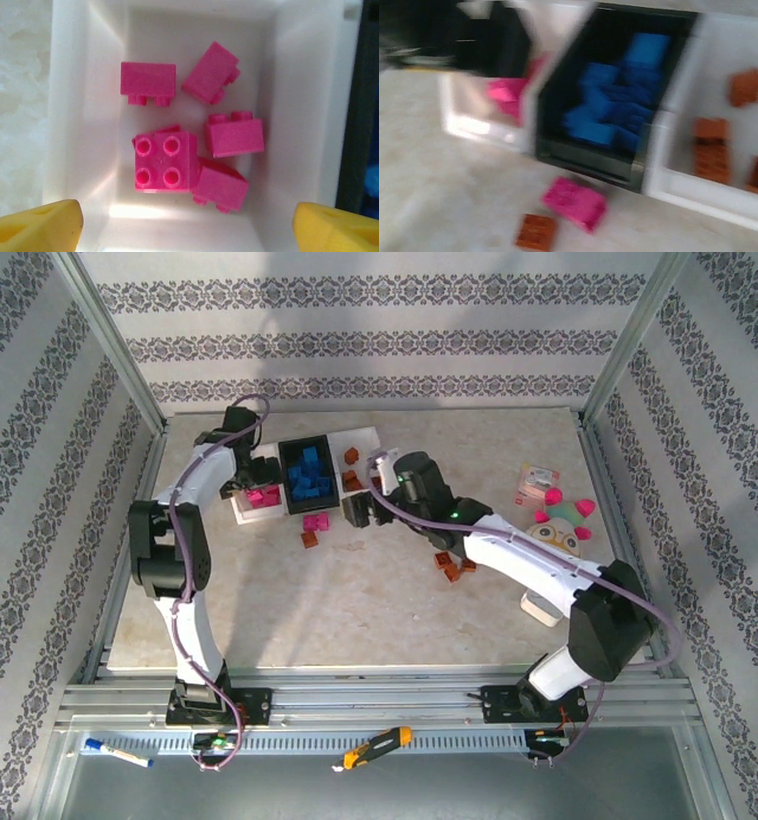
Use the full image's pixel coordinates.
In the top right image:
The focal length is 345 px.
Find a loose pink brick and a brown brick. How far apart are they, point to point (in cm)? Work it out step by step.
Loose pink brick: at (574, 201), depth ≈ 31.7 cm
Brown brick: at (535, 233), depth ≈ 31.4 cm
Difference across the image ≈ 4.7 cm
Depth difference = 31.7 − 31.4 = 0.3 cm
Distance = √(difference across the image² + depth difference²) = √(4.7² + 0.3²) = 4.7 cm
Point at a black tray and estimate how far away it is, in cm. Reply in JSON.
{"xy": [578, 160], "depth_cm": 32.4}
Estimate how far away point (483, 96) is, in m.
0.423
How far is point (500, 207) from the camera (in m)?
0.361
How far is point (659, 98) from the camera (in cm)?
29.0
